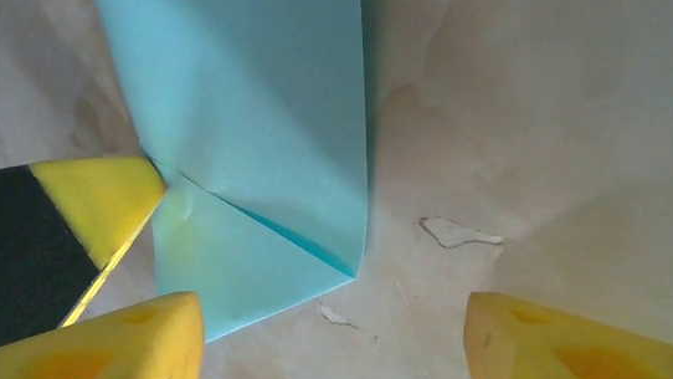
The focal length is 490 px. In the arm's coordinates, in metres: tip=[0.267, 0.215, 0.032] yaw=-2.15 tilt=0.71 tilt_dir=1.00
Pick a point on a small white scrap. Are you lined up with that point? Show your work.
Small white scrap: at (451, 235)
Going straight down, the gripper lands at: (399, 257)
Offset right in the image ≈ 0.011 m
Offset up in the image ≈ 0.012 m
Image right, in the arm's axes = (cos(yaw), sin(yaw)) = (cos(-2.15), sin(-2.15)) = (-0.547, -0.837)
Image up, in the arm's axes = (-sin(yaw), cos(yaw)) = (0.837, -0.547)
Move = offset right · image right + offset up · image up = 0.011 · (-0.547, -0.837) + 0.012 · (0.837, -0.547) = (0.004, -0.016) m
Target = tip + move = (0.267, 0.215) + (0.004, -0.016) = (0.271, 0.199) m
Distance to move = √(0.004² + (-0.016)²) = 0.016 m
Lined up (within 0.02 m)? 0.016 < 0.02, so yes
